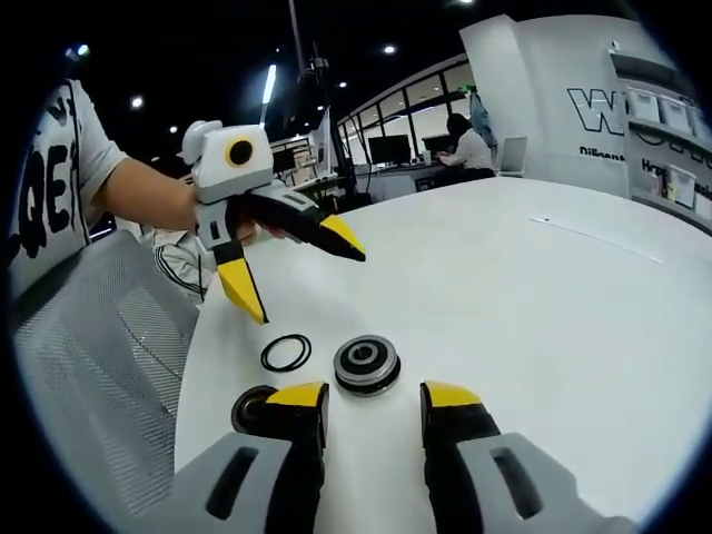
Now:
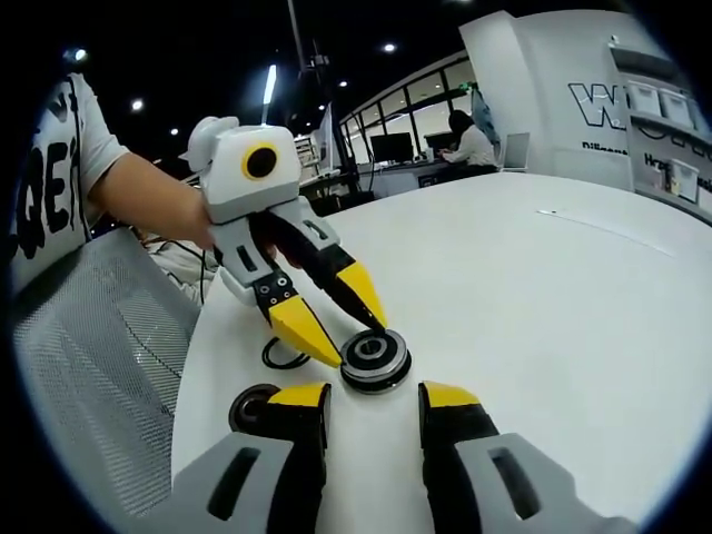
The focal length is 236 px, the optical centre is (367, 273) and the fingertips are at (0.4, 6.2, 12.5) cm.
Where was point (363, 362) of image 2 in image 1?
[355, 366]
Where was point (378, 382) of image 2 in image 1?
[370, 385]
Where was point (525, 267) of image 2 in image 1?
[516, 276]
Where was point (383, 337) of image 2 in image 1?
[374, 344]
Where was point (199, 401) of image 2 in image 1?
[200, 401]
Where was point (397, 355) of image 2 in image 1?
[387, 360]
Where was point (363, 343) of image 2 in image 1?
[355, 349]
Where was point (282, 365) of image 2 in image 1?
[279, 368]
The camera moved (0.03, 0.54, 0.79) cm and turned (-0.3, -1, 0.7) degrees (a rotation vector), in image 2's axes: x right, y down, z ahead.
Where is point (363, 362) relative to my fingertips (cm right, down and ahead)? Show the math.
In image 1: (355, 366)
Lens distortion: small
With the camera's turn undone = (355, 366) rotated by (0.3, 1, -0.7) degrees = (360, 365)
Shift in x = 360 - 363 = -3 px, too small to triangulate
Depth ≈ 13.1 cm
Right of the camera ≈ -0.3 cm
Down from the camera ≈ 5.2 cm
Offset = (right, down, depth) - fingertips = (-0.3, 5.2, 13.1) - (0.4, 6.2, 12.5) = (-0.7, -1.0, 0.6) cm
Would closing now pinch that exact spot? maybe
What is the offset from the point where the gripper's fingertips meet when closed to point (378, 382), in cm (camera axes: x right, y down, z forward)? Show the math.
In image 1: (370, 385)
Lens distortion: small
With the camera's turn undone = (370, 385) rotated by (0.3, 1, -0.7) degrees = (375, 383)
Shift in x = 375 - 378 = -3 px, too small to triangulate
Depth ≈ 12.4 cm
Right of the camera ≈ 0.6 cm
Down from the camera ≈ 6.2 cm
Offset = (right, down, depth) - fingertips = (0.6, 6.2, 12.4) - (0.4, 6.2, 12.5) = (0.2, 0.0, -0.1) cm
Would closing now pinch that exact spot? yes
